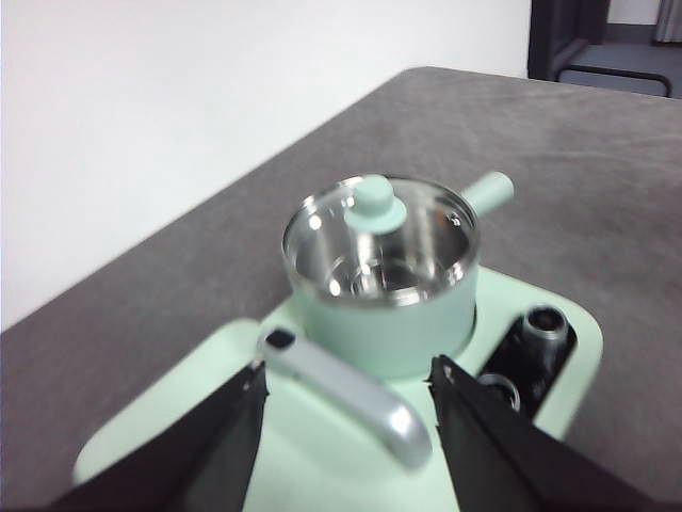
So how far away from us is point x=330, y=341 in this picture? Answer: I'd estimate 0.377 metres.
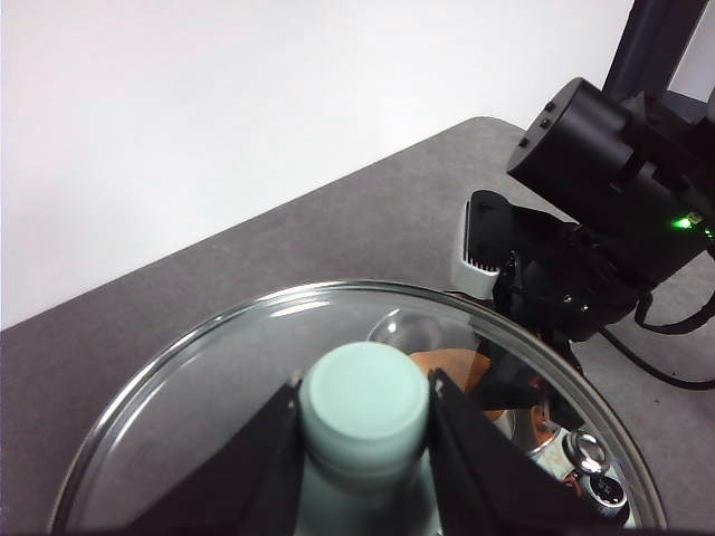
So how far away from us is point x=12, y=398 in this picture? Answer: I'd estimate 0.495 metres.
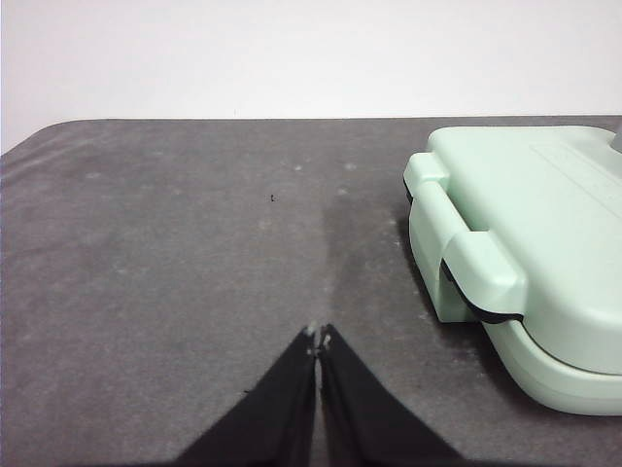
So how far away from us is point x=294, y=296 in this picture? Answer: I'd estimate 0.327 metres.
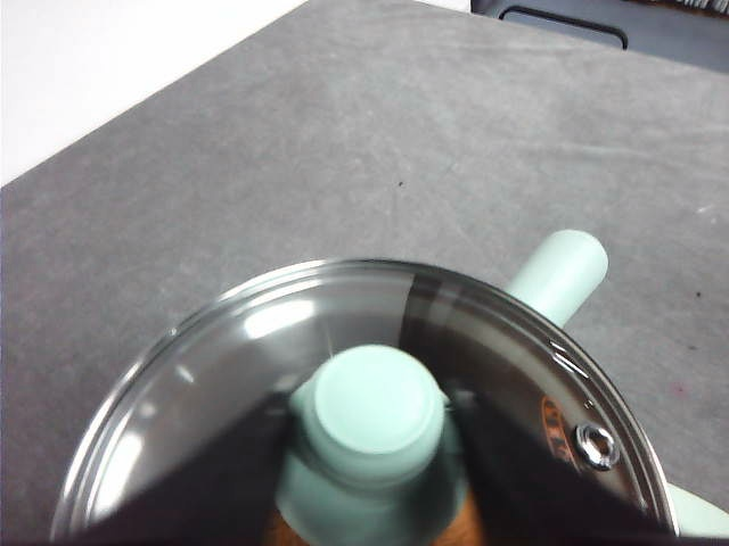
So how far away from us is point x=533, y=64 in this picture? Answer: I'd estimate 0.604 metres.
